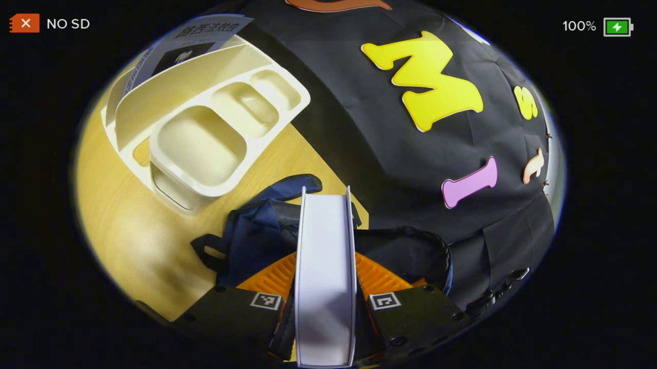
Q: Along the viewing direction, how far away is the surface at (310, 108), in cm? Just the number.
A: 39.8
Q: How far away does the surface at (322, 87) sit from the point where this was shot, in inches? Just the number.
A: 13.5
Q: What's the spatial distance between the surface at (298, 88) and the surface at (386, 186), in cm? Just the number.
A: 47.7
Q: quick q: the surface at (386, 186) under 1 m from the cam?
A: Yep.
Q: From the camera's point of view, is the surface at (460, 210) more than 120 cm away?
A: Nope.
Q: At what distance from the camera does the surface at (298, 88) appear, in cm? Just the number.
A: 20.8
